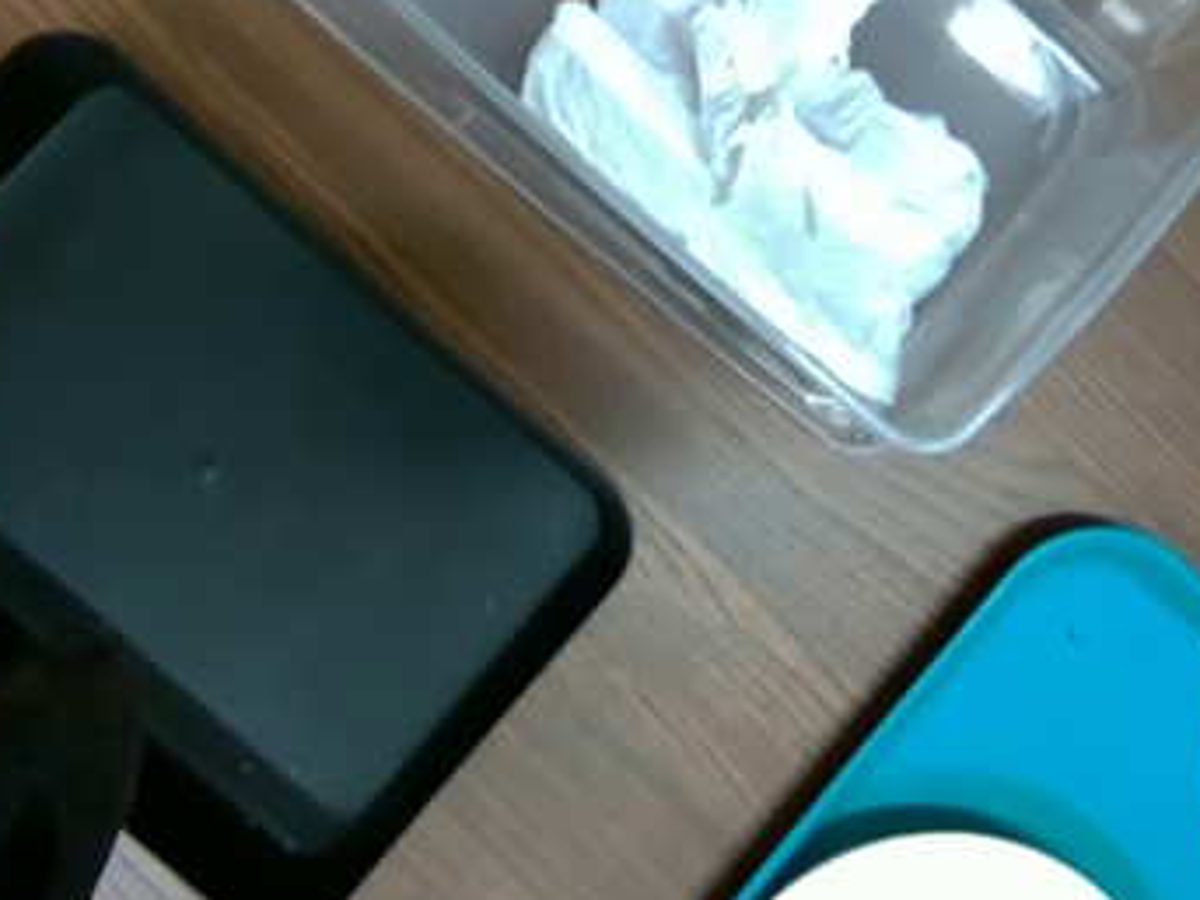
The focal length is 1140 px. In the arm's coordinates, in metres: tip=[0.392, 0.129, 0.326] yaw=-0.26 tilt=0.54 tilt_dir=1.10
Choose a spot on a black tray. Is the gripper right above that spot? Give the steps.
Black tray: pixel (78, 411)
Where the gripper would land: (570, 441)
Offset right in the picture: about -0.175 m
Offset up in the picture: about 0.009 m
Picture right, in the arm's axes = (cos(yaw), sin(yaw)) = (cos(-0.26), sin(-0.26)) = (0.966, -0.257)
Picture up, in the arm's axes = (-sin(yaw), cos(yaw)) = (0.257, 0.966)
Move = offset right * picture right + offset up * picture up = -0.175 * (0.966, -0.257) + 0.009 * (0.257, 0.966) = (-0.167, 0.054) m
New position = tip + move = (0.392, 0.129) + (-0.167, 0.054) = (0.225, 0.183) m
Distance to move = sqrt((-0.167)^2 + 0.054^2) = 0.176 m
Lined up (within 0.02 m)? 0.176 >= 0.02, so no
